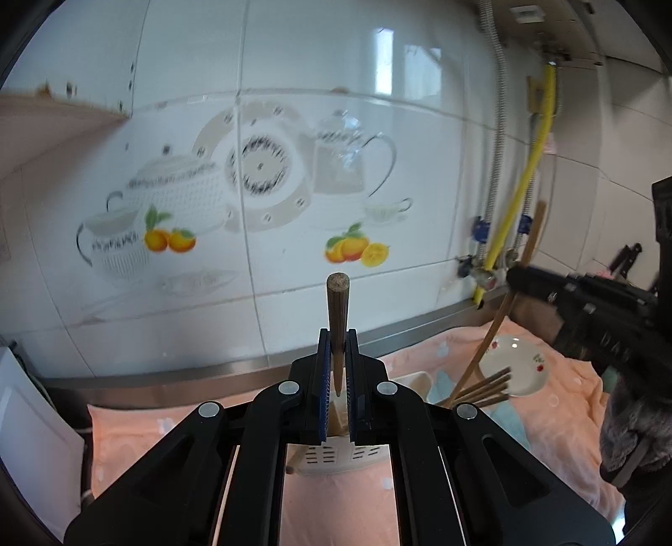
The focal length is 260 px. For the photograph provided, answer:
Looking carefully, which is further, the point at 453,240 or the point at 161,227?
the point at 453,240

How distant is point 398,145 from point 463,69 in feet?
0.652

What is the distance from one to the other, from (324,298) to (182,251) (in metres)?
0.203

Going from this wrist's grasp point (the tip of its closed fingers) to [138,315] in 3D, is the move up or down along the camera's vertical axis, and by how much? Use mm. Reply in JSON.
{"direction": "down", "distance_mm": 24}

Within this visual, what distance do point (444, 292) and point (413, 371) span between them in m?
0.170

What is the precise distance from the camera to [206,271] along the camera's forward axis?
28.4 cm

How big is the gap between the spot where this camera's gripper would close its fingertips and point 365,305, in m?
0.280

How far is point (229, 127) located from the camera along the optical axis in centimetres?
22.3

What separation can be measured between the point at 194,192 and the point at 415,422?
0.923 ft

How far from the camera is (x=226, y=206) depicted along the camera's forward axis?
0.857 feet

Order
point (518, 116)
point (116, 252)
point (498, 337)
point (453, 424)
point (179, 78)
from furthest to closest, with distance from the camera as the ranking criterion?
1. point (498, 337)
2. point (518, 116)
3. point (116, 252)
4. point (179, 78)
5. point (453, 424)

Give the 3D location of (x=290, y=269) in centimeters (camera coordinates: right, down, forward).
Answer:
(-6.1, -0.2, 32.8)

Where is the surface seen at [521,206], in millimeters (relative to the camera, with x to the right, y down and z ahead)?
(371, -133, 419)

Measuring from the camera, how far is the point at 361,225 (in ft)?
1.114

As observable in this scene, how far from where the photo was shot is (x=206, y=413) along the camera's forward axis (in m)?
0.063

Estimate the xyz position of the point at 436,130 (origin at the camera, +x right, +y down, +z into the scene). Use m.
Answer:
(0.141, -0.203, 0.314)

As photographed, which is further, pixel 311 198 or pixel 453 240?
pixel 453 240

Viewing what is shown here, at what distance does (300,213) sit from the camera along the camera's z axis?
30.0 cm

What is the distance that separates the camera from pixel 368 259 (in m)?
0.367

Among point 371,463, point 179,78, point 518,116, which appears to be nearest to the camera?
point 179,78

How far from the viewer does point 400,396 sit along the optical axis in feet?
0.246

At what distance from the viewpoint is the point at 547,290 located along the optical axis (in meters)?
0.119

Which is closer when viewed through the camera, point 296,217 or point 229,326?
point 296,217

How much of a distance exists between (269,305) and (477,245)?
367 mm

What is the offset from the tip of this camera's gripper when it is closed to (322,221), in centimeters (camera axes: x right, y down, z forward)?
(-2.0, -9.6, 18.5)

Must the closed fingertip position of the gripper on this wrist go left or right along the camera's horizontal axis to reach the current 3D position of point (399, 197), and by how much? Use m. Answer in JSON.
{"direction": "right", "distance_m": 0.085}

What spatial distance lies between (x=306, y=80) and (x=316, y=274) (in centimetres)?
24.6
